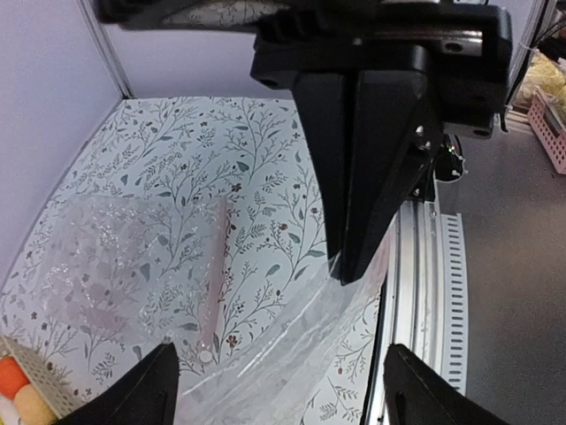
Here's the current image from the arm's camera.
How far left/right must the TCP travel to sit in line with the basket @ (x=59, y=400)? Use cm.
Left: 30.6cm.
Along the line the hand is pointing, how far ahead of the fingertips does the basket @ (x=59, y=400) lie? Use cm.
Approx. 7.6cm.
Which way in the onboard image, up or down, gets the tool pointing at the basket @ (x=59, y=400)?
Down.
